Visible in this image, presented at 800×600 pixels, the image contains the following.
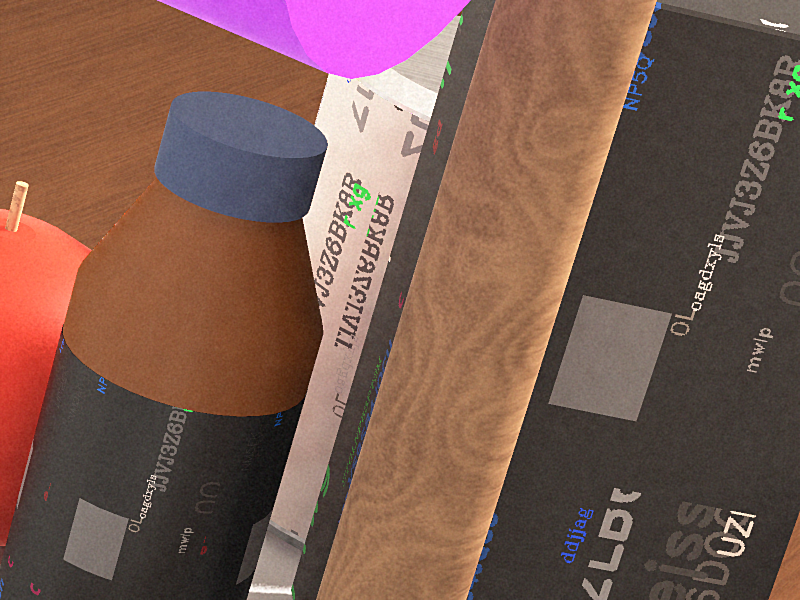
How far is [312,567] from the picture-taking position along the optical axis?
709 millimetres

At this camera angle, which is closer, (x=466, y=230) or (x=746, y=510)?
(x=466, y=230)

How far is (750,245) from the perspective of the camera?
0.603m

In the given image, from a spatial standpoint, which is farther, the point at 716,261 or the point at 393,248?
the point at 393,248

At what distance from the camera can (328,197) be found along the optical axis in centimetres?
72.5

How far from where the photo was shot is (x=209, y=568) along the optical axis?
63.9 centimetres

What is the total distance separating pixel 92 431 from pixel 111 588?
0.031m

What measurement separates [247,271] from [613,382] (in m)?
0.070

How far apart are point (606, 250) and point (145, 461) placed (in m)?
0.096

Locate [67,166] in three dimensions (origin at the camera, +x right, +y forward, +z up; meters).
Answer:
(-0.318, 3.236, 0.128)

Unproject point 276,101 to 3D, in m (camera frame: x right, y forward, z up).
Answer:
(-0.131, 3.580, 0.210)

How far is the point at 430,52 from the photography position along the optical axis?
73.2 centimetres

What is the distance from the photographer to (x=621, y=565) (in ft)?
2.055

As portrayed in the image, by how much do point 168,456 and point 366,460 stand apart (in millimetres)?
69

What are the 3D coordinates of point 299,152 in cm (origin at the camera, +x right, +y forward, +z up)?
(-1.8, 62.0, 2.7)

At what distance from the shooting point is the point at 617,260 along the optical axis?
1.972 feet

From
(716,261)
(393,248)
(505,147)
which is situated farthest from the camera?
(393,248)

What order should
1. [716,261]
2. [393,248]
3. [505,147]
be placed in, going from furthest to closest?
[393,248], [716,261], [505,147]

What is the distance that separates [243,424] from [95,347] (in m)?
0.031

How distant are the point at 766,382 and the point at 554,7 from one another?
11.2cm

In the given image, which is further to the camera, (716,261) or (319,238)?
(319,238)

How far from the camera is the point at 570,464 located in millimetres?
617

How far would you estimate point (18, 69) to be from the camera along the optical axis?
135.84 inches
